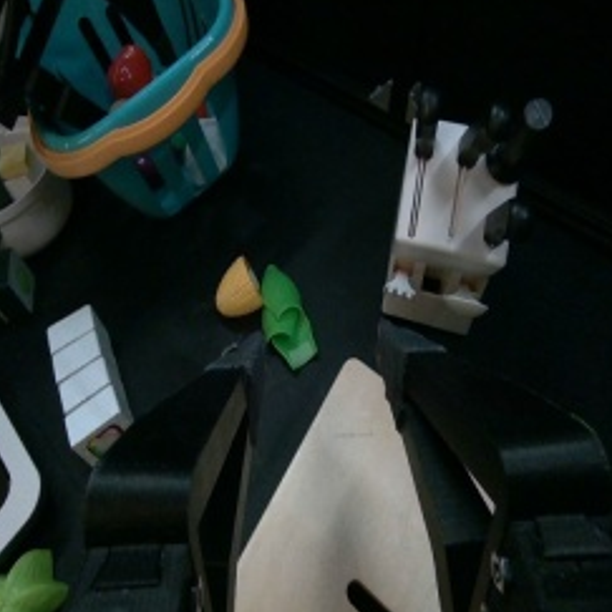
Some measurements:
Depth of the white rack at column 452, row 210 from the viewer (cm)? Answer: 25.3 cm
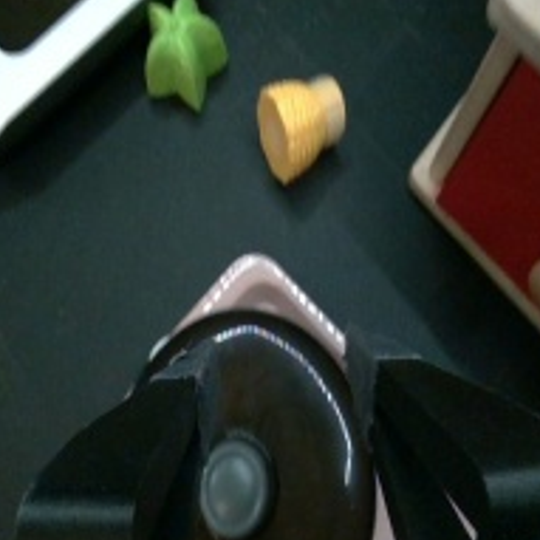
Depth of pixel column 479, row 204 from the viewer (cm)? Answer: 22.7 cm
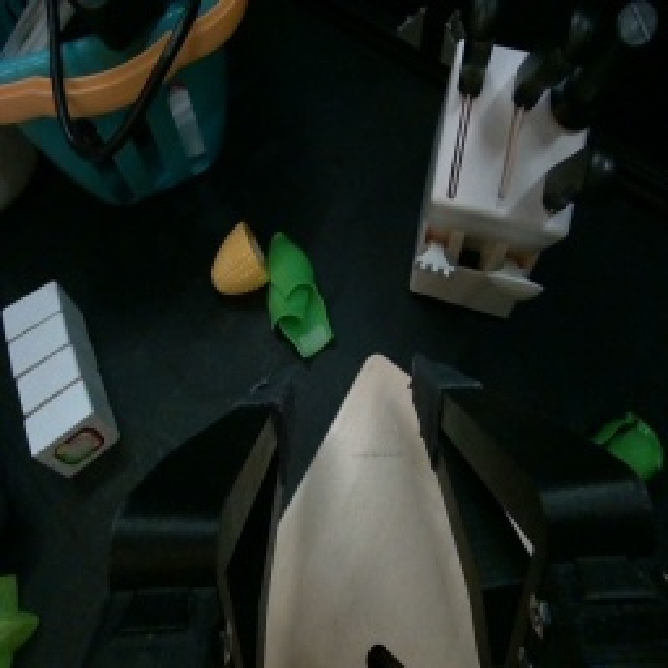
Depth of the pale flat bag at column 366, row 536 from the viewer (cm)? Answer: 14.9 cm
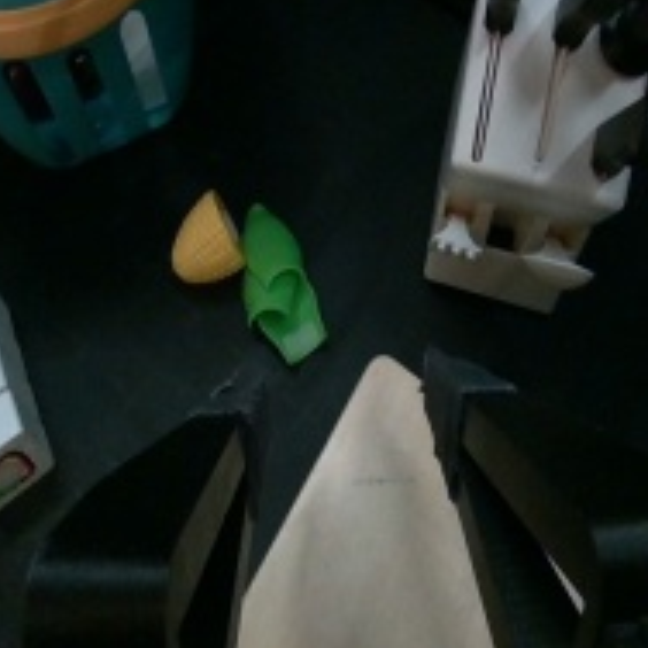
Depth of the green toy at column 267, row 267 from the viewer (cm)? Answer: 29.9 cm
